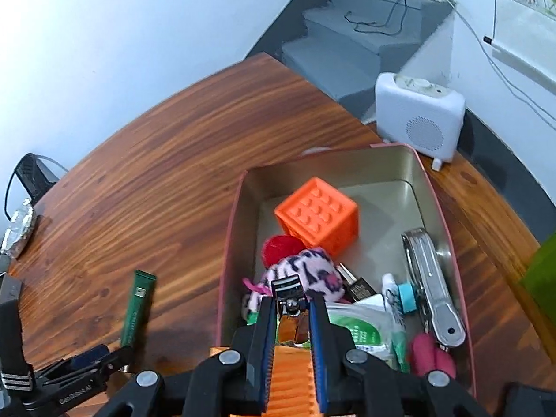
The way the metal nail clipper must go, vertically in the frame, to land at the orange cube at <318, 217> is up.
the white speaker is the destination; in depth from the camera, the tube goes farther
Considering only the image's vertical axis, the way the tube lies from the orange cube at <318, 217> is down.
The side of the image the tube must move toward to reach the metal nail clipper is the right.
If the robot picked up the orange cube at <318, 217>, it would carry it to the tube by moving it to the left in the frame.
